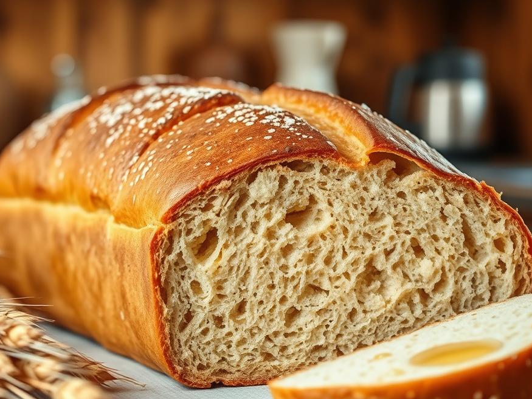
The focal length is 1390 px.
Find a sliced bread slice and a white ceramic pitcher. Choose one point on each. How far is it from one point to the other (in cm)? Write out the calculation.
Sliced bread slice: at (447, 374), depth ≈ 46.0 cm
White ceramic pitcher: at (309, 53), depth ≈ 132.8 cm
Offset across the image ≈ 21.8 cm
Depth offset = 132.8 - 46.0 = 86.8 cm
Distance = √(offset across the image² + depth offset²) = √(21.8² + 86.8²) = 89.5 cm
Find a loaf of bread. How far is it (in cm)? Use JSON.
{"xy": [243, 228], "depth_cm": 52.8}
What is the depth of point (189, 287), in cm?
52.6
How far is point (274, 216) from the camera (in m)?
0.527
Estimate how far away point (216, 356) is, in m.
0.533
